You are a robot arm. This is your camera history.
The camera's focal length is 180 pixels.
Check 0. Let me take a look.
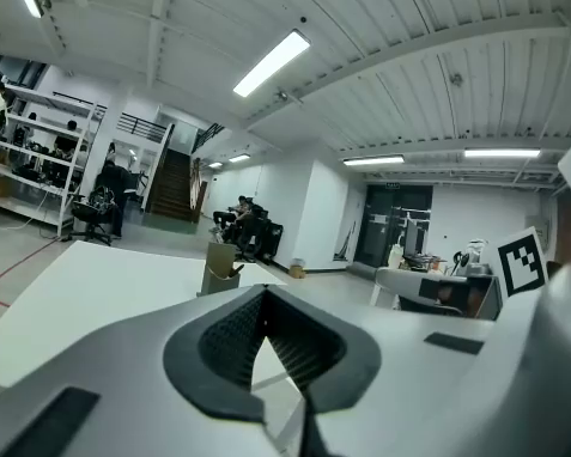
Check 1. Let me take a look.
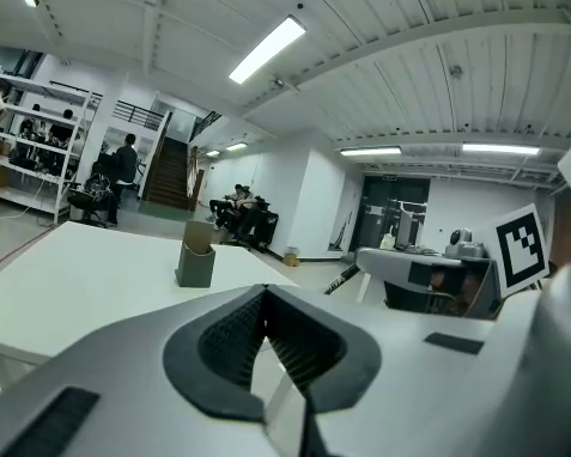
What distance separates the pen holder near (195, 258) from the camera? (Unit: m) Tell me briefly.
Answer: That's 0.41 m.
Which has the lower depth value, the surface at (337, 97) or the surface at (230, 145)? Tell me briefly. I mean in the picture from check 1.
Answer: The surface at (337, 97) is closer to the camera.
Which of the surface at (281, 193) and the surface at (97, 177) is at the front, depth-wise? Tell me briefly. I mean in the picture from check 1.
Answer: The surface at (97, 177) is nearer the lens.
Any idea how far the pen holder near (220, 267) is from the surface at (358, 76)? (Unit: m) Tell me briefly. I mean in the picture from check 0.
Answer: Just about 2.20 m.
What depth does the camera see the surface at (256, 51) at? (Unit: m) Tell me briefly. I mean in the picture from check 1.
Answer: It's roughly 1.23 m from the lens.
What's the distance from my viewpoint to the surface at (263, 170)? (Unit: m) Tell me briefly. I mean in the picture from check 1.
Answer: I'd estimate 4.35 m.
